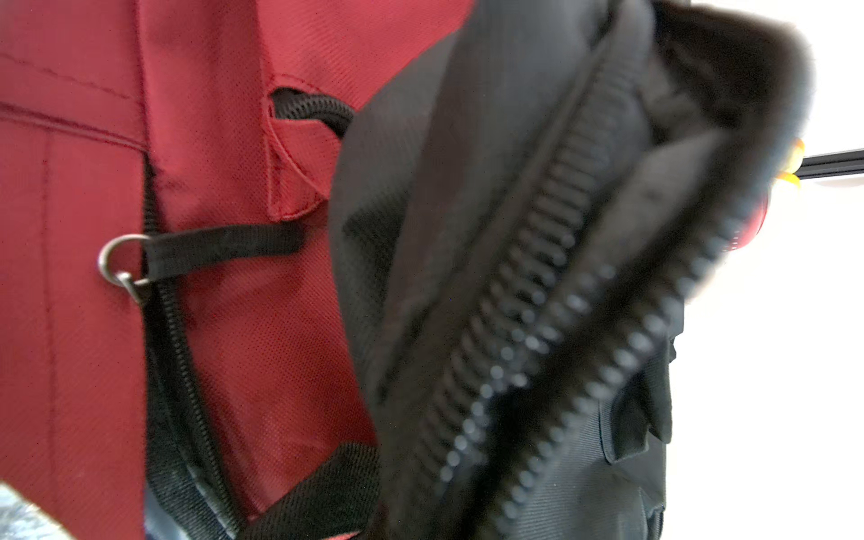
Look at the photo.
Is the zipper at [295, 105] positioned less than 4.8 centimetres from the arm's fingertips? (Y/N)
N
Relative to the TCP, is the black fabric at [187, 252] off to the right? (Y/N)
N
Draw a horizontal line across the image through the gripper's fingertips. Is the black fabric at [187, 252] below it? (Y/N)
N
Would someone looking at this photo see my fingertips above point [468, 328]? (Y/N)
N
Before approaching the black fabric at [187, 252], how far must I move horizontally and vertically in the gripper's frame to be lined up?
left 6.7 centimetres; up 5.4 centimetres
